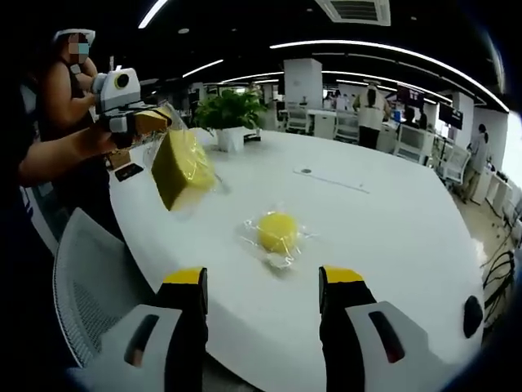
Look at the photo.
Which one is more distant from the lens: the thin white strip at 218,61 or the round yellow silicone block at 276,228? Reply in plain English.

The thin white strip lies farther out.

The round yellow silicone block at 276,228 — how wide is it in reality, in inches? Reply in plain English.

I'd estimate 3 in.

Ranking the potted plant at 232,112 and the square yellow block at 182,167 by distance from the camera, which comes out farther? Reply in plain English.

My answer is the potted plant.

